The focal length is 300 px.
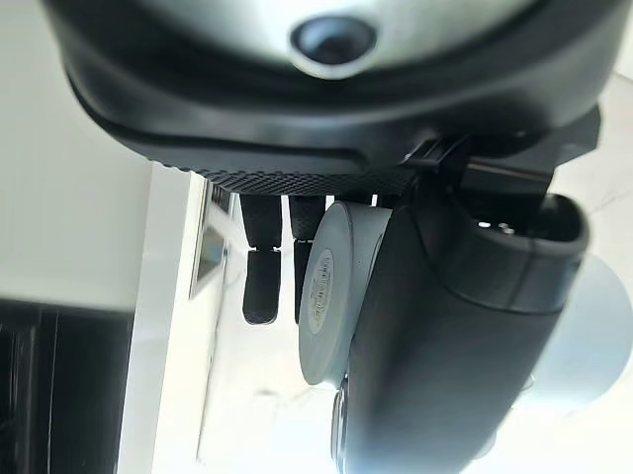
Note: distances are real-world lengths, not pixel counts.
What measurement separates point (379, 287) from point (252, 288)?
0.100 metres

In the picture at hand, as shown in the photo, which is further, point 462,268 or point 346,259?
point 346,259

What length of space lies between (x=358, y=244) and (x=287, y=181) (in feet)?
0.109

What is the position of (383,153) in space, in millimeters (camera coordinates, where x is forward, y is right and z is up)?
(58, 10, 19)

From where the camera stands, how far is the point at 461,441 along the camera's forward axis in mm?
63

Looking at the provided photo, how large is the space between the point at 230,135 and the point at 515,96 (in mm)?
48

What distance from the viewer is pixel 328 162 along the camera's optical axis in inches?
2.39

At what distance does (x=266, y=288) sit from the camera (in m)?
0.153

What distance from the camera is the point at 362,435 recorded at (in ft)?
0.228

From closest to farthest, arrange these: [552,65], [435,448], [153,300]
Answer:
[552,65] → [435,448] → [153,300]

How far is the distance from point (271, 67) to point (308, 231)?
105 mm

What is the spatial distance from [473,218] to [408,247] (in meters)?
0.012

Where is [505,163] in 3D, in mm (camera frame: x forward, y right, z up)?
(51, 30, 15)

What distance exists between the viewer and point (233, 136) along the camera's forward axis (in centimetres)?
5.5

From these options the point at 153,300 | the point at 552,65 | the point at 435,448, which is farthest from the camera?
the point at 153,300

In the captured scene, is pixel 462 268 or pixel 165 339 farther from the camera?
pixel 165 339

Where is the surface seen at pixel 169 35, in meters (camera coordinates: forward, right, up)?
(0.042, -0.023, 0.031)

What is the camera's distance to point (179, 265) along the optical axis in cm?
33.3

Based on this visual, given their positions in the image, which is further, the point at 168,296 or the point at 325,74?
the point at 168,296

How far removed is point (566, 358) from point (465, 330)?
0.231 feet

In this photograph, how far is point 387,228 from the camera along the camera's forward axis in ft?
0.222

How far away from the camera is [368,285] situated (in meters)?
0.074

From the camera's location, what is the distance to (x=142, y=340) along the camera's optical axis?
1.077ft
